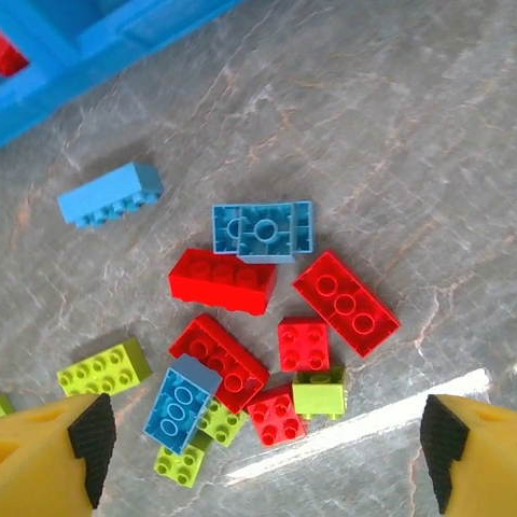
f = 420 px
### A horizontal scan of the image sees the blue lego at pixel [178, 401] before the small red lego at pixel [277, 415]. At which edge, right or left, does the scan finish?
Right.

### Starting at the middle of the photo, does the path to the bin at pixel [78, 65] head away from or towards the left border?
Towards.

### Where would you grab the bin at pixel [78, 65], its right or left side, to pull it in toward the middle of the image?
Right.

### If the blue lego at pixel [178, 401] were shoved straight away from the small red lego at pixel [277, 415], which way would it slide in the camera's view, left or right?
Left.

